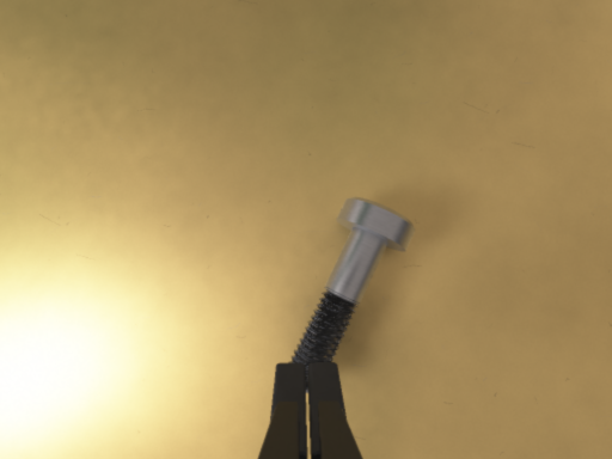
Q1. Camera-to-bolt @ x=352, y=275 range? Tell me briefly.
A1. Estimated at 171 millimetres.

Q2. Need depth of the spot at pixel x=103, y=129 from the camera. Tell me briefly.
A2. About 223 millimetres.

Q3. Can you see whether the spot at pixel x=51, y=261 or the spot at pixel x=310, y=336 is farther from the camera? Tell me briefly.
A3. It would be the spot at pixel x=51, y=261.

Q4. The spot at pixel x=127, y=243 is how far from the camera? Tell me briefly.
A4. About 213 millimetres.

Q5. What's the camera's distance to the spot at pixel x=114, y=330? Tell me briefly.
A5. It's about 207 millimetres away.

Q6. The spot at pixel x=354, y=99 — depth? Tell me briefly.
A6. 211 millimetres or so.

Q7. Could you estimate how far the spot at pixel x=233, y=392 is from the camera? Tell me briefly.
A7. It's roughly 197 millimetres from the lens.

